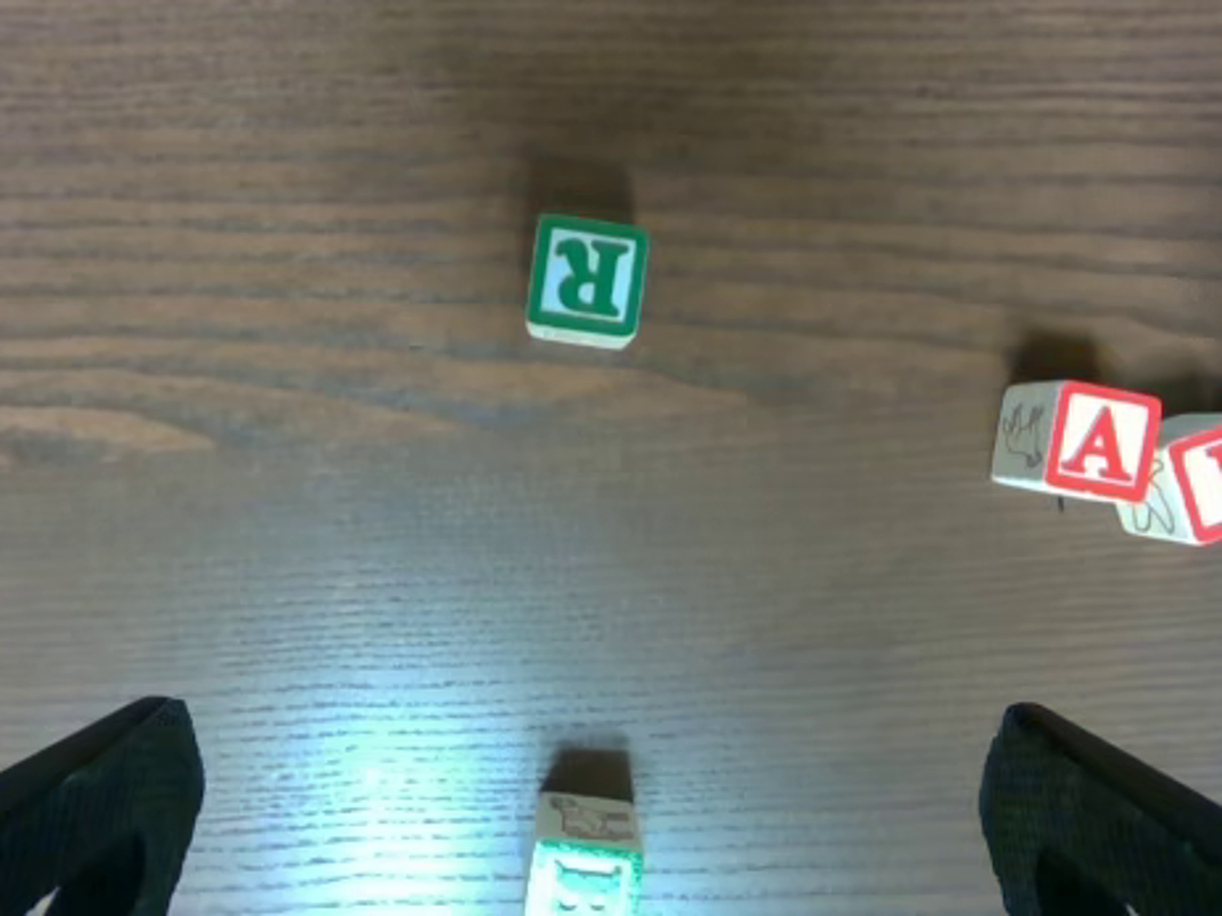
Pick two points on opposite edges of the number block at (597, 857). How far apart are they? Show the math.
Physical size ≈ 2.8 cm
Opposite edges: (534, 853), (640, 860)
Size in pixels = √((640 - 534)² + (860 - 853)²) = 106 px
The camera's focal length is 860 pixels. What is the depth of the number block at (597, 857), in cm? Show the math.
Depth = focal length × physical size / size in pixels = 860 × 2.8 / 106 = 22.7 cm
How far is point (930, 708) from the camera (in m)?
0.263
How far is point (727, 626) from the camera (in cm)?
26.1
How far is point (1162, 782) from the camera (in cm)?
7.3
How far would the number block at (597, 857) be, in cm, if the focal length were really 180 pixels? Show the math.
Depth = focal length × physical size / size in pixels = 180 × 2.8 / 106 = 4.8 cm
